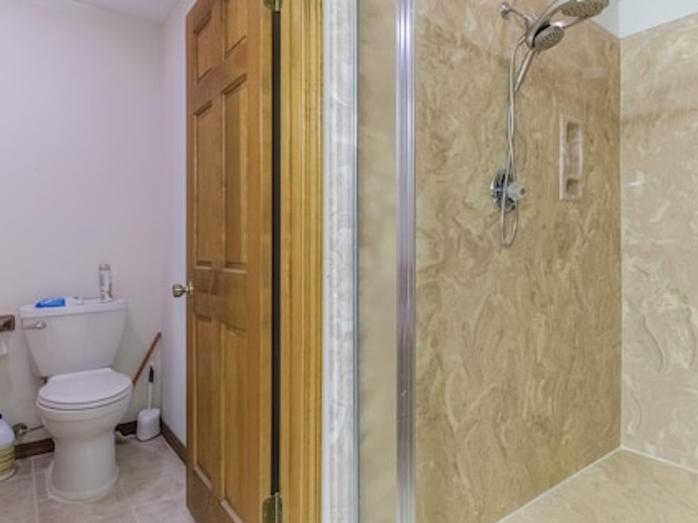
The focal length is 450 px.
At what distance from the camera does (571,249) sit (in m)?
1.77

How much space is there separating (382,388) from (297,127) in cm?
69

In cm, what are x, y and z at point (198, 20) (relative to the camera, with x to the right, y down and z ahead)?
(-53, -87, 167)

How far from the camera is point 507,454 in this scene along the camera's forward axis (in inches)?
62.0

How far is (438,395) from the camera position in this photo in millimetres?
1388

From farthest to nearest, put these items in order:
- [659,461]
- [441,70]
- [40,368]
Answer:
1. [40,368]
2. [659,461]
3. [441,70]

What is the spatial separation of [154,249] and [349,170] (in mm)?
1892

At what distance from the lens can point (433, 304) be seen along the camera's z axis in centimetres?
137

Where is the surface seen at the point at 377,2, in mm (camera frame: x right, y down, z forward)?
(76, -648, 1097)

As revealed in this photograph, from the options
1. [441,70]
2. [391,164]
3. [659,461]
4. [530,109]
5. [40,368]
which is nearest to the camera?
[391,164]

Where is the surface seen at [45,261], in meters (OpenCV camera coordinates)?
(-1.49, -0.01, 2.44)

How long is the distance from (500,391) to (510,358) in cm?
12

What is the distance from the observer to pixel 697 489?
5.44ft

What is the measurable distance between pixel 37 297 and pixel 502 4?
2509mm

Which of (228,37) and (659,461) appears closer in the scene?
(228,37)

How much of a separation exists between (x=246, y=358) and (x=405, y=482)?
0.57 m

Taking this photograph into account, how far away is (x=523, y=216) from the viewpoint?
1.58m

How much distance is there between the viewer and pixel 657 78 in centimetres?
180

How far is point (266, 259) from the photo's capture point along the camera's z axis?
1.26 meters

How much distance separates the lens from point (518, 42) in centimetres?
149

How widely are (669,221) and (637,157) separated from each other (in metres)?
0.33

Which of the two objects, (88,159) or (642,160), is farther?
(88,159)

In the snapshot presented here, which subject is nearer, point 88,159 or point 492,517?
point 492,517
